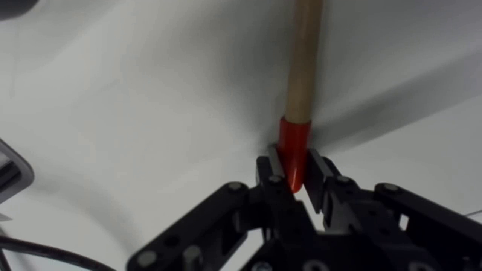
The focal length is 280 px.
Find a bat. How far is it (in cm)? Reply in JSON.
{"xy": [302, 75], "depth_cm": 14.0}
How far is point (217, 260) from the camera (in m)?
0.103
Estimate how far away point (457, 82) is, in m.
0.146
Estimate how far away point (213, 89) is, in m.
0.158
